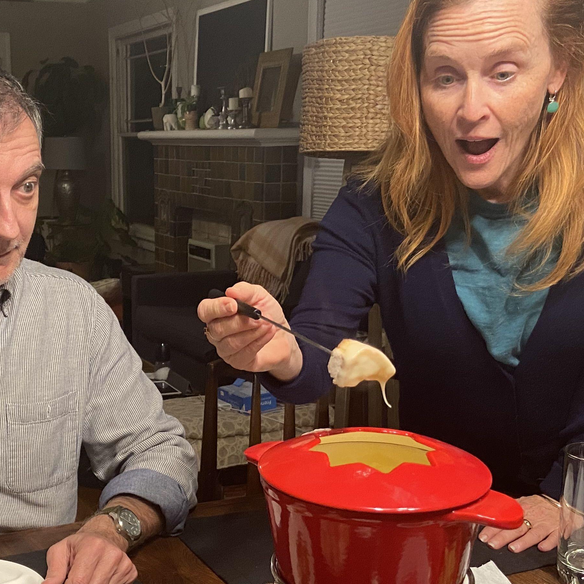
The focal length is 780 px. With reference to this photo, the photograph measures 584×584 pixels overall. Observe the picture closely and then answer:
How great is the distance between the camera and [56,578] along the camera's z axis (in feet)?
2.49

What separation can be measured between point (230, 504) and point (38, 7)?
2.34ft

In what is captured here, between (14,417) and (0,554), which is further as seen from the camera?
(14,417)

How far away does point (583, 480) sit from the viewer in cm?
94

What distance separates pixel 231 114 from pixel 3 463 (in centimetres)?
58

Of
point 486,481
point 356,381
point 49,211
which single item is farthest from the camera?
point 49,211

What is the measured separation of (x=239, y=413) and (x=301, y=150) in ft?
1.37

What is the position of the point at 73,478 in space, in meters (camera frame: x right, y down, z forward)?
(-0.32, 0.27, 1.08)

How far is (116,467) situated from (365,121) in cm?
57

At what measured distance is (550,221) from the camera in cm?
97

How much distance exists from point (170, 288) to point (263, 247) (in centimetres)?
16

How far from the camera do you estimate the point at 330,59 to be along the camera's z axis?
107cm

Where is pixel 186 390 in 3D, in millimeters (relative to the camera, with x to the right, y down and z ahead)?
(-159, 148, 1155)

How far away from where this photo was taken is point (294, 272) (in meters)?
1.09

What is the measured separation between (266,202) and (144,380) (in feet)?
1.04

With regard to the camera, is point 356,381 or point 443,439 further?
point 443,439

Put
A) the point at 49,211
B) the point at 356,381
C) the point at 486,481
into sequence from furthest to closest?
the point at 49,211, the point at 356,381, the point at 486,481

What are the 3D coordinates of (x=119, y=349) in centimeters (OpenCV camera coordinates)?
(-25, 8, 111)

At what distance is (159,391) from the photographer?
113 cm

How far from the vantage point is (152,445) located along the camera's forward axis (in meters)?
1.06

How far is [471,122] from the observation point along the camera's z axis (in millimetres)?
936

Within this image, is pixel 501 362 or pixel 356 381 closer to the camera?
pixel 356 381

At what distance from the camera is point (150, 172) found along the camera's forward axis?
1.12m
